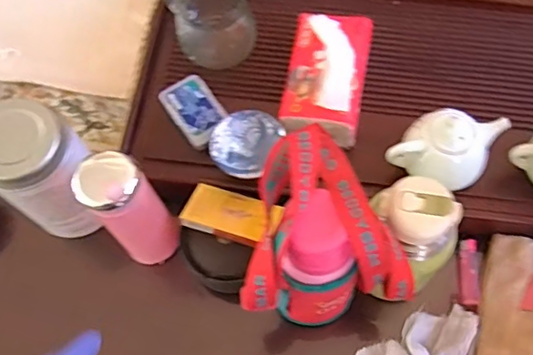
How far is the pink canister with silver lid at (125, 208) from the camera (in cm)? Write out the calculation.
Opposite edges: (85, 159), (174, 254)
Physical size ≈ 13.7 cm
Apparent size = sqrt((174 - 85)^2 + (254 - 159)^2) = 130 px
Focal length ≈ 550 px
Distance = focal length * physical size / apparent size = 550 * 13.7 / 130 = 58.0 cm
